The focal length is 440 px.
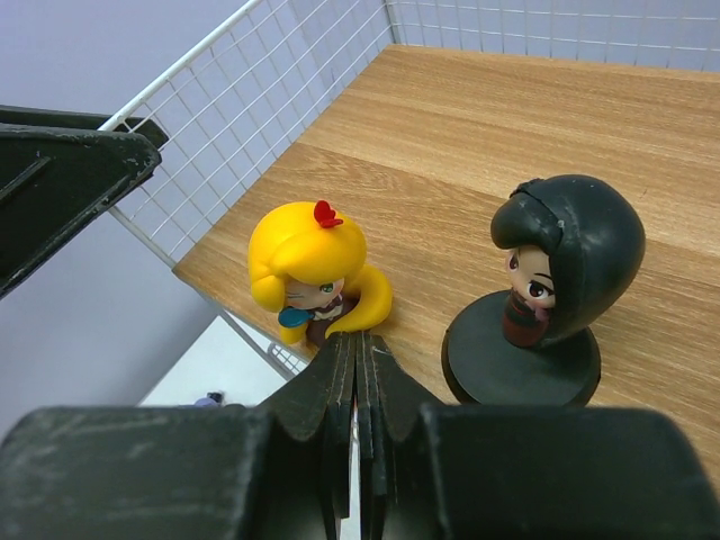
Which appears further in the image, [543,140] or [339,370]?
[543,140]

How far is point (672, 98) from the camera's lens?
18.0 centimetres

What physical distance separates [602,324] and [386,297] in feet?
0.223

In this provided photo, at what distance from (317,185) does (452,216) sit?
0.233 ft

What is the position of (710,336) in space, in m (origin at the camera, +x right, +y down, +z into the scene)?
(0.100, 0.019, 0.124)

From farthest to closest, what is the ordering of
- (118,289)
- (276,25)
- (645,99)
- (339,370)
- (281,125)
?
(118,289)
(281,125)
(276,25)
(645,99)
(339,370)

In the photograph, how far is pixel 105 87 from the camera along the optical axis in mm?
521

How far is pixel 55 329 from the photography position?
1.935 ft

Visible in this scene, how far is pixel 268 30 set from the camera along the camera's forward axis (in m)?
0.208

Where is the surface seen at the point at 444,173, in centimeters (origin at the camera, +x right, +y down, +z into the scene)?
(3.8, -4.2, 19.4)

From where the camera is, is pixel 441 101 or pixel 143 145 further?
pixel 441 101

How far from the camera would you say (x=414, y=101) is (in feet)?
0.760

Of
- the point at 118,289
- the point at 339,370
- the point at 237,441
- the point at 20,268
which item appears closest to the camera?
the point at 237,441

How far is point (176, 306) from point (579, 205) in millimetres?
711

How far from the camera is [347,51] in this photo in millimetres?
249

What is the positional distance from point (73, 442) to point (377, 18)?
11.00 inches

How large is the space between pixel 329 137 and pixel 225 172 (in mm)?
58

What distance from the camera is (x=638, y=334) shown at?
13.0 centimetres

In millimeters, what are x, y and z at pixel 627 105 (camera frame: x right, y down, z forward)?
(114, -69, 186)

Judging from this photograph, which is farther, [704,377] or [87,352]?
[87,352]

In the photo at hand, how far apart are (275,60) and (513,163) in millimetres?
125

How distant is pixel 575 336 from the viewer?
132 mm

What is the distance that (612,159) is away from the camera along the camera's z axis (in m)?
0.171
